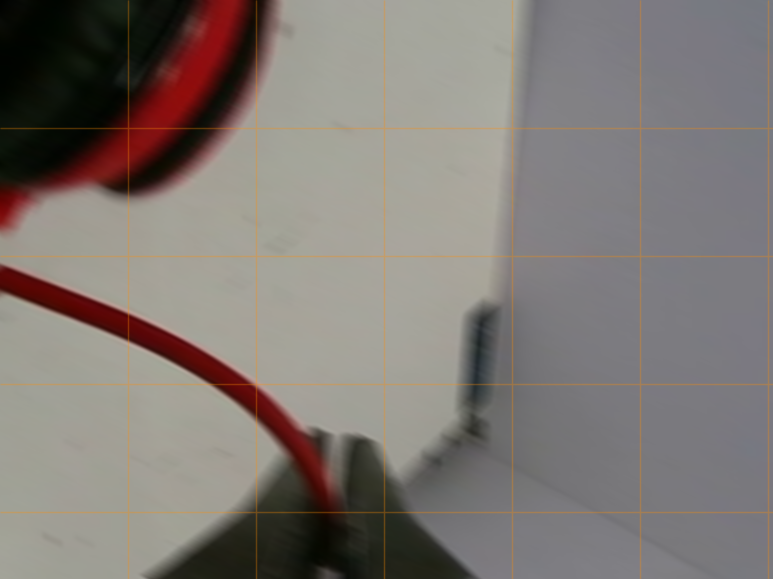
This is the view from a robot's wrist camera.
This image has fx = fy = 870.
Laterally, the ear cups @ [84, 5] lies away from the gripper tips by 5 cm to the left.
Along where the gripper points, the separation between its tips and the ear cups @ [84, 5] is 6 cm.
